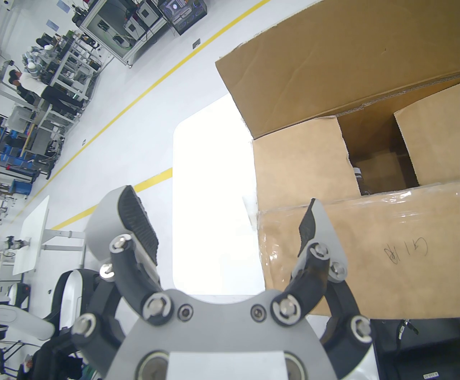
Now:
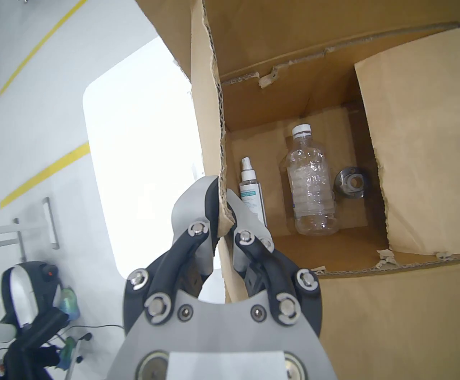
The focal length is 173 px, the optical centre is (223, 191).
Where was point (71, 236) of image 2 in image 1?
hidden
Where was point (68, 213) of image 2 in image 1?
hidden
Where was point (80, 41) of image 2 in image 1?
[169, 98]
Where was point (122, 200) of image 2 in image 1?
[191, 213]
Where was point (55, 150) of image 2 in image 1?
[134, 178]
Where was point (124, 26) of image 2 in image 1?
[203, 87]
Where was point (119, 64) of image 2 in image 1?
[207, 107]
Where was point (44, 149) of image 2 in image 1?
[126, 176]
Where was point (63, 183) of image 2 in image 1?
hidden
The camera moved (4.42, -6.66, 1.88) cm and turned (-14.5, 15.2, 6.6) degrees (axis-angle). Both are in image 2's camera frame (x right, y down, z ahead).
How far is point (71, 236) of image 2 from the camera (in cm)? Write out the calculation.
Match in image 1: hidden, so can't triangulate
Depth ≈ 137.5 cm
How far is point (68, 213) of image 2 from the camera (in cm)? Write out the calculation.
Match in image 1: hidden, so can't triangulate
Depth ≈ 138.4 cm
